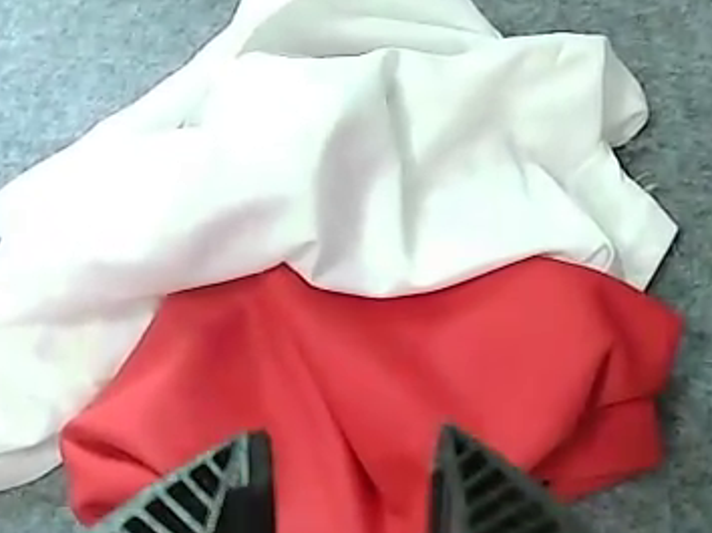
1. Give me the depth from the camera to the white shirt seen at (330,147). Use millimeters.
Roughly 283 mm
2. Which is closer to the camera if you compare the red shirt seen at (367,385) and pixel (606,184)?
The red shirt seen at (367,385)
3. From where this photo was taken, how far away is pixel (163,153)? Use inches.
Roughly 12 in
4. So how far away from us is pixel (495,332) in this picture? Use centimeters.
Roughly 27 cm
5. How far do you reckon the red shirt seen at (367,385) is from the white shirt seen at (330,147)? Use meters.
Roughly 0.07 m
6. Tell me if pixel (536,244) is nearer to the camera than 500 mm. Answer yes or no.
Yes
